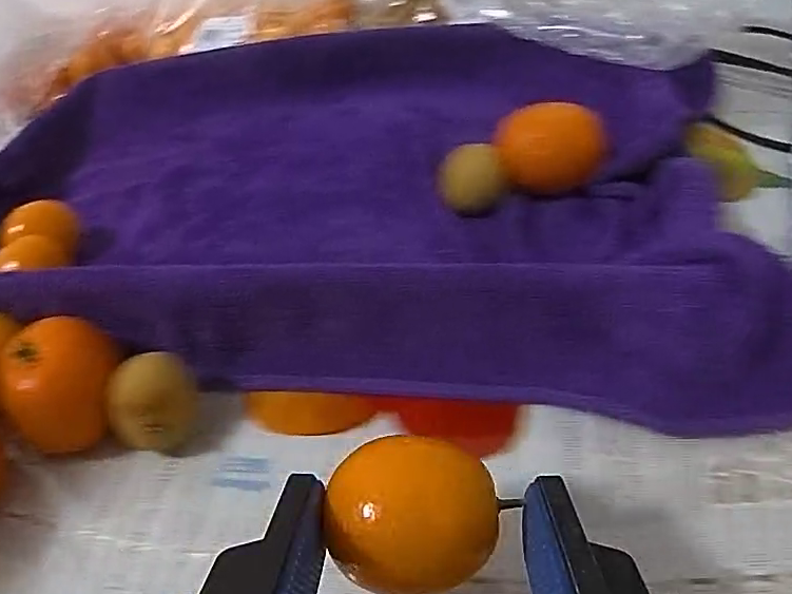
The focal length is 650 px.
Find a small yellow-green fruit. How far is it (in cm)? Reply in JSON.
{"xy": [474, 178], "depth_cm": 22.7}
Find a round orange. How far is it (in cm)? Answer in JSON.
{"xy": [52, 374], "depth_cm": 16.4}
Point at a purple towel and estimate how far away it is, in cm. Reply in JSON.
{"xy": [268, 226], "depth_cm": 25.0}
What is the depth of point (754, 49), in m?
0.324
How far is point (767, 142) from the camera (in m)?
0.265
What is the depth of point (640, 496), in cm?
15.1
